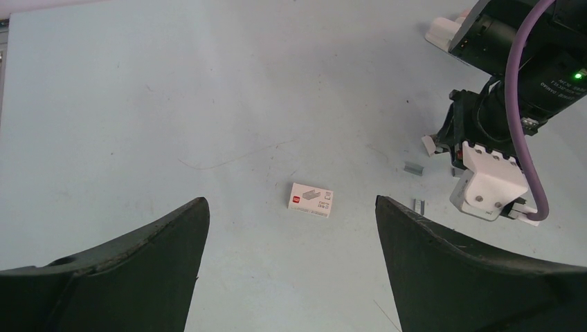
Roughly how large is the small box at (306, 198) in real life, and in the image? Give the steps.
Actual size ~ 5.3 cm
Opposite edges: (291, 195), (331, 204)
Size in pixels = sqrt((331 - 291)**2 + (204 - 195)**2) = 41 px
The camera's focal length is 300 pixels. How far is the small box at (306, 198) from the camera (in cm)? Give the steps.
Distance from the camera = focal length * actual size / size in pixels = 300 * 5.3 / 41 = 38.8 cm
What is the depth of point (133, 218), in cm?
37.5
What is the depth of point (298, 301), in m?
0.345
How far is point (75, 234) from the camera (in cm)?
36.2
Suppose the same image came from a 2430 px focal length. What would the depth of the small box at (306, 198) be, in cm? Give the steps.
Distance from the camera = focal length * actual size / size in pixels = 2430 * 5.3 / 41 = 314.1 cm
